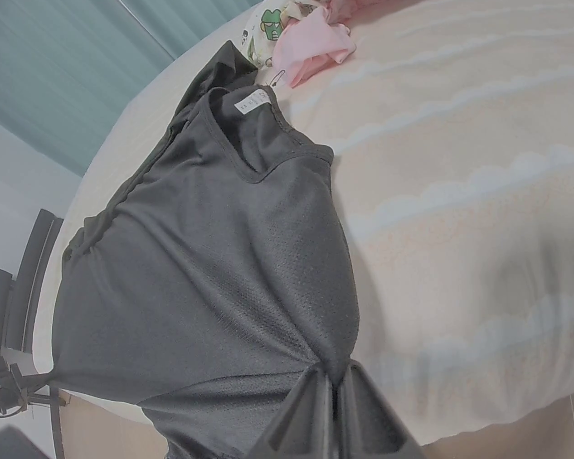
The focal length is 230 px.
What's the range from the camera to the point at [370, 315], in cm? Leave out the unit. 10.7
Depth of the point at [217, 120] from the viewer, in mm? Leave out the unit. 235
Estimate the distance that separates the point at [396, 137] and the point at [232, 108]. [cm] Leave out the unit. 16.5
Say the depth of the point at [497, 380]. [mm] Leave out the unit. 67
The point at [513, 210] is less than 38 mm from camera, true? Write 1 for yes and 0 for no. 0
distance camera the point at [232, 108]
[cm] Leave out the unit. 22.6
